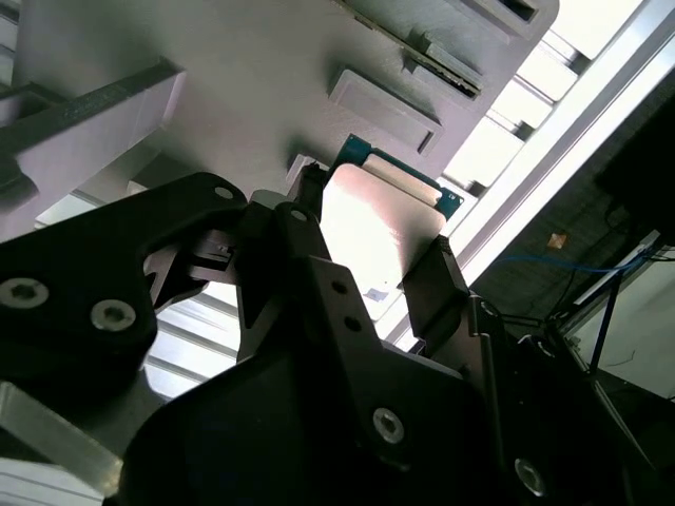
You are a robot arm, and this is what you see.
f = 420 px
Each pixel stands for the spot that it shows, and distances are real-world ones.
pixel [608, 101] → pixel [242, 129] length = 19.1 cm.
pixel [608, 101] or pixel [194, 311] farther away = Pixel [194, 311].
pixel [322, 322] z distance from camera = 7.8 cm.
estimated 3D distance, pixel [519, 84] to pixel [194, 311] = 24.7 cm.
camera depth of pixel [133, 18] = 19.2 cm.
pixel [519, 84] range from camera = 21.0 cm.
range pixel [133, 18] to pixel [466, 154] = 17.9 cm.
